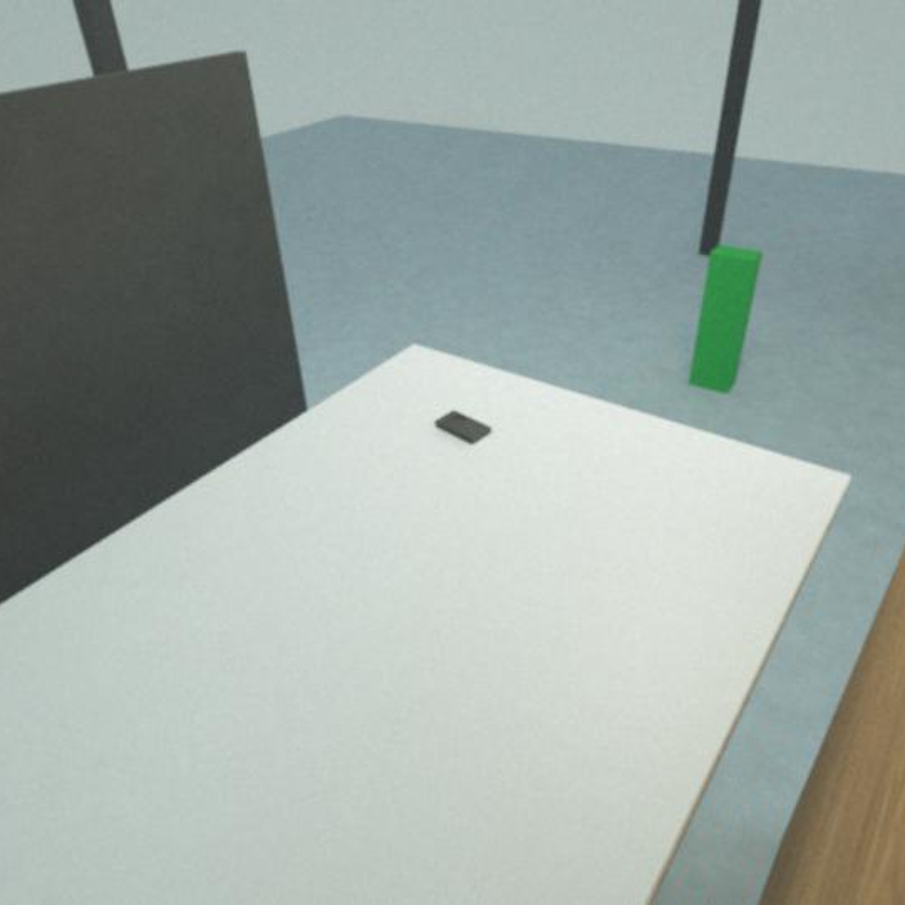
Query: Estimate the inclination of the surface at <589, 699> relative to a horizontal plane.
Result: around 0°
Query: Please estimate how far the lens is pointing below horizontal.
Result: around 35°
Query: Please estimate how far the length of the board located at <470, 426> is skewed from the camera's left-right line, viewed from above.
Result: around 43°
